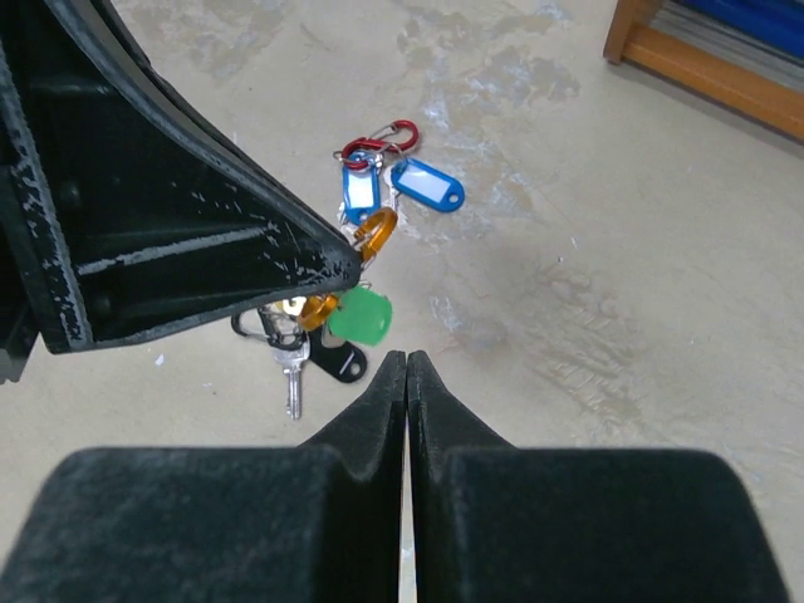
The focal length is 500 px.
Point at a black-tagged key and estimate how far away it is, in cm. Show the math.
Pixel: (344, 361)
Endpoints: (309, 337), (363, 374)
Span in pixels = √((363 − 309)² + (374 − 337)²) = 65 px
Real span ≈ 3.9 cm
Depth = focal length × real span / span in pixels = 500 × 3.9 / 65 = 30.0 cm
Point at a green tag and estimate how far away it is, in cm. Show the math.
Pixel: (361, 319)
Endpoints: (352, 340), (370, 292)
Span in pixels = √((370 − 352)² + (340 − 292)²) = 51 px
Real span ≈ 1.9 cm
Depth = focal length × real span / span in pixels = 500 × 1.9 / 51 = 18.6 cm
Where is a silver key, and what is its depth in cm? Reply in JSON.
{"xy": [292, 358], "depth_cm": 29.3}
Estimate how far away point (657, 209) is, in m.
0.28
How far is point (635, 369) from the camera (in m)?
0.26
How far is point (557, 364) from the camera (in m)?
0.27
